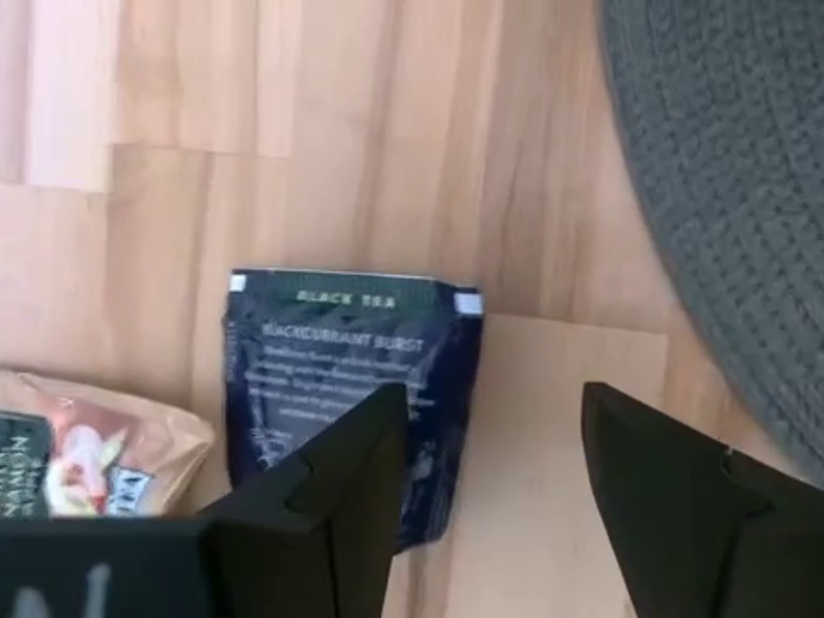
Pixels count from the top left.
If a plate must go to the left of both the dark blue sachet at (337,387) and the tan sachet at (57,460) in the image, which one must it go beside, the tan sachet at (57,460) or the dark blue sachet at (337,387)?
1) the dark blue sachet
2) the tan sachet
2
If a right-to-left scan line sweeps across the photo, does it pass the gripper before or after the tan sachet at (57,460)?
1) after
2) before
2
